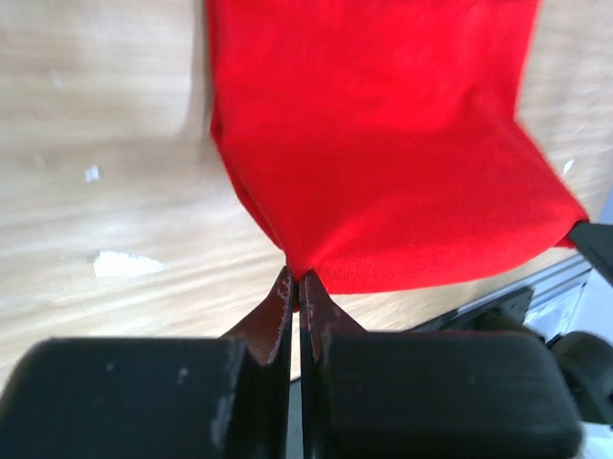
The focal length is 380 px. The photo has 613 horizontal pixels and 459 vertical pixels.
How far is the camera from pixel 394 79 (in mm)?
248

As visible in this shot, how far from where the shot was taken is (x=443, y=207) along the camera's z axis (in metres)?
0.218

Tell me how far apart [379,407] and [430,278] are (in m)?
0.174

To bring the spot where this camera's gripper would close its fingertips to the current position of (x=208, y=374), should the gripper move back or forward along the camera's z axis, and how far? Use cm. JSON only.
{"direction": "back", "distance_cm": 11.7}

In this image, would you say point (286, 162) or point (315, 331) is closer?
point (315, 331)

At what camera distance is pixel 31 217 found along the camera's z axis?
0.582 feet

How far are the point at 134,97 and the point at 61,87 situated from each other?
3.0 cm

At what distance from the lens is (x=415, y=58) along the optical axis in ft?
0.828

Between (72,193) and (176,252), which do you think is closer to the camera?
(72,193)

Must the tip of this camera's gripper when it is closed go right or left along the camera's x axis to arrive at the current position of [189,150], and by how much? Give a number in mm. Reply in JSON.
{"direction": "left", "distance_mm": 62}

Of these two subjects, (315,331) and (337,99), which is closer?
(315,331)

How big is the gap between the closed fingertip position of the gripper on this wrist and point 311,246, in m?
0.016

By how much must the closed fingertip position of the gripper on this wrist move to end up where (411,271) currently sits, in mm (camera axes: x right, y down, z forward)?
(54, 1, 35)

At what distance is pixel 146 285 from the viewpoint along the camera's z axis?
221 mm

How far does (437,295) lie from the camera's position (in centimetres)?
40.3

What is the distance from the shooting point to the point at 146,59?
179 mm

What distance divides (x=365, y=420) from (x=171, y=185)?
198 millimetres

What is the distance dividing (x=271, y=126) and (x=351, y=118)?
56 millimetres

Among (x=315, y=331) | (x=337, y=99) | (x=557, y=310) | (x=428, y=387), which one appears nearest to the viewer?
(x=428, y=387)

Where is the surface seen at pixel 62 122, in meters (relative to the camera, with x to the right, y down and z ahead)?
(-0.112, -0.050, 0.170)

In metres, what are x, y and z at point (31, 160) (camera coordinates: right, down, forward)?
(-0.126, -0.033, 0.169)

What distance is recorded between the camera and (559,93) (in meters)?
0.386

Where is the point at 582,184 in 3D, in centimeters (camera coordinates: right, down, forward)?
(37.0, -6.4, 49.9)

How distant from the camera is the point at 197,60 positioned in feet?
0.628

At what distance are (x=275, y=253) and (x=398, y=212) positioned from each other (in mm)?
98

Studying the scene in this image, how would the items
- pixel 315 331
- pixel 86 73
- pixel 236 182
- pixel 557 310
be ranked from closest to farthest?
pixel 315 331 < pixel 86 73 < pixel 236 182 < pixel 557 310

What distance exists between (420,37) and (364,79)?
0.176 feet
